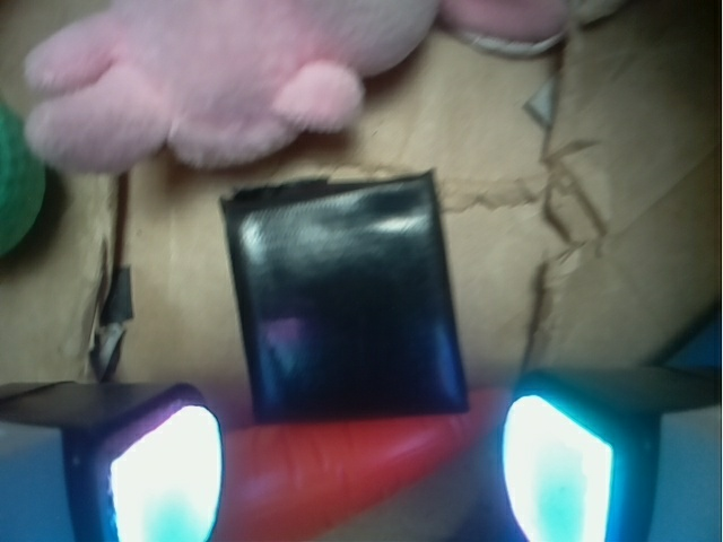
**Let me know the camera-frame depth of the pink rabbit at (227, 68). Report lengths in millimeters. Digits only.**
60

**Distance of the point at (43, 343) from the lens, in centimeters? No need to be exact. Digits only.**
8

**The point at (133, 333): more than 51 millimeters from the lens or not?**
Yep

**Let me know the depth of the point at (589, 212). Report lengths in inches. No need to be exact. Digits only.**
3

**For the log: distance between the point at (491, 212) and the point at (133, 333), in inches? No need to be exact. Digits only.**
3

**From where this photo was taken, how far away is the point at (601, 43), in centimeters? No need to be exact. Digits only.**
8

